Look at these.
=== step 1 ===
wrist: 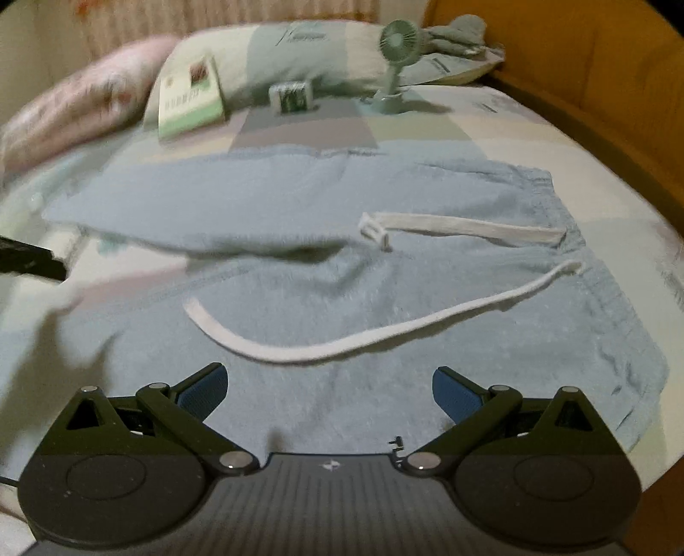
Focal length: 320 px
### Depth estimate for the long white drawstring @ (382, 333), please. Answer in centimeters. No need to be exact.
The depth is 22 cm.

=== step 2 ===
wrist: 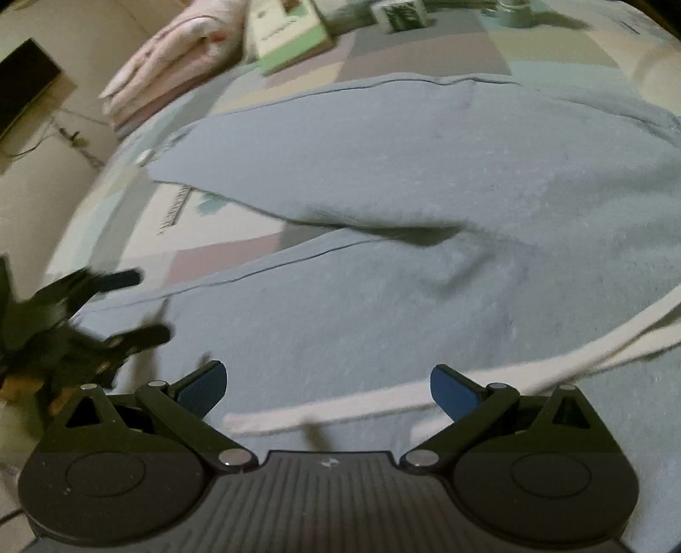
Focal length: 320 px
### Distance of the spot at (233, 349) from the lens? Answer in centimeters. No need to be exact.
About 23 cm.

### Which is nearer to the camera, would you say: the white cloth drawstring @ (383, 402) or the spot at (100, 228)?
The closer one is the white cloth drawstring @ (383, 402).

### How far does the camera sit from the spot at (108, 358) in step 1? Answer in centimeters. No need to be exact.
That's 23 cm.

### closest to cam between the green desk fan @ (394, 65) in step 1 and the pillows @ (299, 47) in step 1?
The green desk fan is closer.

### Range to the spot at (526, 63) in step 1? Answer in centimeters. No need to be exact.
Close to 58 cm.

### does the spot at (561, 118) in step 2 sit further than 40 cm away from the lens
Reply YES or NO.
NO.

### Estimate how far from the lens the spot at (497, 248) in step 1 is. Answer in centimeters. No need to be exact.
It's about 26 cm away.

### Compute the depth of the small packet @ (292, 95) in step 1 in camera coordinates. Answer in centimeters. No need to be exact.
Close to 55 cm.

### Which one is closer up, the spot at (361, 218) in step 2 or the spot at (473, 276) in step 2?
That would be the spot at (473, 276) in step 2.

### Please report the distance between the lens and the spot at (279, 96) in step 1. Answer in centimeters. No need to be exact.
55 cm from the camera.

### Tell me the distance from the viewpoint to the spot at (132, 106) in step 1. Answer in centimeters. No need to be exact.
I'd say 70 cm.

